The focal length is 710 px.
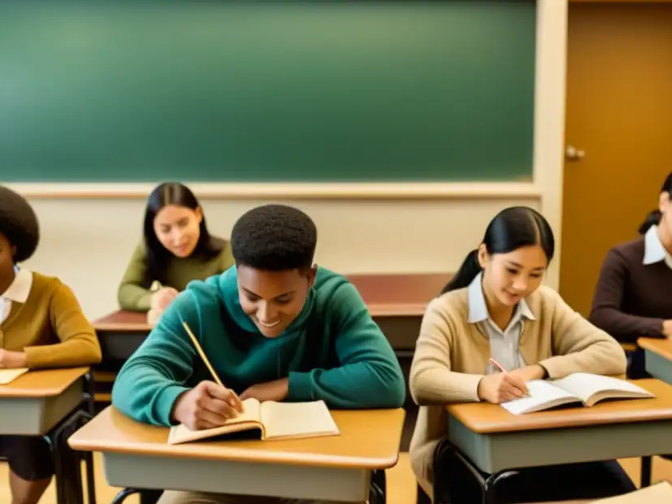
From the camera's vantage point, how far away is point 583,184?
4.07 meters

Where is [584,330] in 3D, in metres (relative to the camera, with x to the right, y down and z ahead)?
(0.69, 0.22, 1.96)

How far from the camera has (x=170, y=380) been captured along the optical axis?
1.54 meters

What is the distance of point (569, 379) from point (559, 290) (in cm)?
248

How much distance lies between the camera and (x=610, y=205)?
13.4 ft

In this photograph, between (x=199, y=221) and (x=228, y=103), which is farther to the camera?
(x=228, y=103)

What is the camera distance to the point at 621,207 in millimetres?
4086

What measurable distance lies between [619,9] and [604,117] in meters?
0.60

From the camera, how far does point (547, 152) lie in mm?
3749

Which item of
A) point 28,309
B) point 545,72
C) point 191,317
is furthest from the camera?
point 545,72

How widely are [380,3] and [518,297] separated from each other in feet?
7.73

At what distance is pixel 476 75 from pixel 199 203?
163 centimetres

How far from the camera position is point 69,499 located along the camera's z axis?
1993 millimetres

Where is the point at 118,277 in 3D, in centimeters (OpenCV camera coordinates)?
(-119, 14, 386)

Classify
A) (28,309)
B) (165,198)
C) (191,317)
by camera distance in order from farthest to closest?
(165,198) > (28,309) > (191,317)

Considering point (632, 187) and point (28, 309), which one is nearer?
point (28, 309)

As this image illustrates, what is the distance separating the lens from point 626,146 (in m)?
4.06

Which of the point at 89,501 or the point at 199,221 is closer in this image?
the point at 89,501

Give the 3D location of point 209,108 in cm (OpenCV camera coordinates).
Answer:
(-68, -77, 378)

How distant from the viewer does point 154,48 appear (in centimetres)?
374

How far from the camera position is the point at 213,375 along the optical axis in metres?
1.54

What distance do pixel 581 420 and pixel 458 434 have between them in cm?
31

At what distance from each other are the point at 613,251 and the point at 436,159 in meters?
1.42
